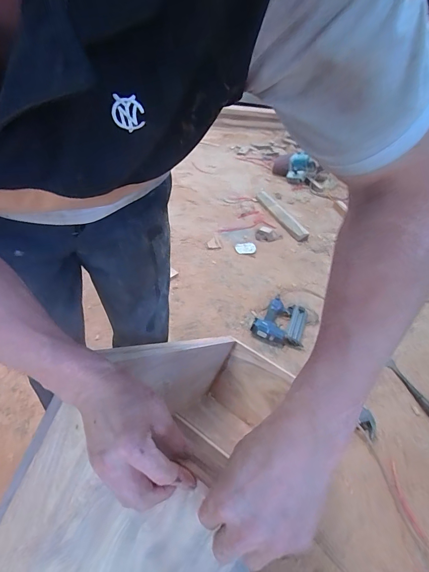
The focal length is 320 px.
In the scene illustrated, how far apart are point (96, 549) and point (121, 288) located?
1.281 ft

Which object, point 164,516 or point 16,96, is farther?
point 164,516

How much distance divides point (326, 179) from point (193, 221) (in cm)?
123.0

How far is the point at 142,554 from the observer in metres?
0.345

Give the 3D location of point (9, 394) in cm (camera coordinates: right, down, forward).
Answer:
(-64.9, 34.3, 100.7)

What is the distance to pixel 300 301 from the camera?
145.0 centimetres

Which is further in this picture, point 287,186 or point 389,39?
point 287,186

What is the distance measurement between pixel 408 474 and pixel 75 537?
94.2 centimetres

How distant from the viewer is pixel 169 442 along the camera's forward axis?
1.074 ft

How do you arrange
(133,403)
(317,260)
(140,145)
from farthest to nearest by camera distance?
(317,260) → (133,403) → (140,145)

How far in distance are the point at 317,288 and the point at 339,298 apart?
1343 millimetres

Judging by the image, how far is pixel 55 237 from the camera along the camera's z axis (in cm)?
49.7

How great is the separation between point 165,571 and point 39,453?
0.211 meters

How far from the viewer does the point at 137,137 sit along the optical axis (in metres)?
0.242

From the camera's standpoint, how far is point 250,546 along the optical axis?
244 mm

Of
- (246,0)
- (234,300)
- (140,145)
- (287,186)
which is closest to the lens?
(246,0)

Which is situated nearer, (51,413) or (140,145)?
(140,145)

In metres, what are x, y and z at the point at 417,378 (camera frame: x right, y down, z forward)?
(0.764, 0.348, 1.198)

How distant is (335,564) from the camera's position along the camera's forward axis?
75.1 cm

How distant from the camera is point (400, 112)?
210mm

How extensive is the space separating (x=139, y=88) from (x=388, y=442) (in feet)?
3.789

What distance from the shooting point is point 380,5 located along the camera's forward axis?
0.179 metres

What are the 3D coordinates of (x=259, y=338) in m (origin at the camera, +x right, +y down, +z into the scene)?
(0.178, 0.206, 1.256)
